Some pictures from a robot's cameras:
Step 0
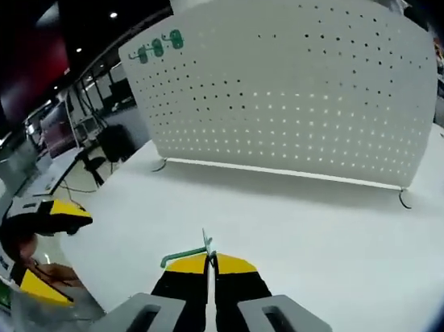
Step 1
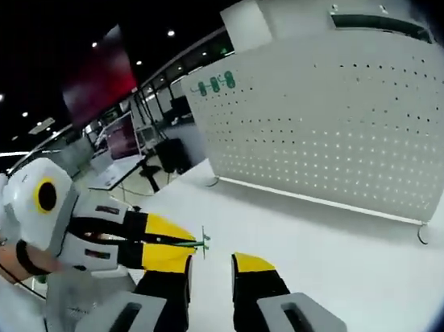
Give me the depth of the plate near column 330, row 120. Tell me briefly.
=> I'd estimate 10.7 inches.
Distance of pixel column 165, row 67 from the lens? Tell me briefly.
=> 171.4 inches from the camera.
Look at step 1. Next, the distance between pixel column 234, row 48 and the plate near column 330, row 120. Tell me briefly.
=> Somewhere around 110.3 inches.
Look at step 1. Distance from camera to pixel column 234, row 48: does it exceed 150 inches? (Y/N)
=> N.
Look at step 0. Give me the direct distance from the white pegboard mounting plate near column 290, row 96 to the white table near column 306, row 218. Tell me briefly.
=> 8.4 inches
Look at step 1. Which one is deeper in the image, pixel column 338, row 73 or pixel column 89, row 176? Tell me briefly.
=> It's pixel column 89, row 176.
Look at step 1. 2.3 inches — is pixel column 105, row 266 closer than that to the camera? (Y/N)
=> N.
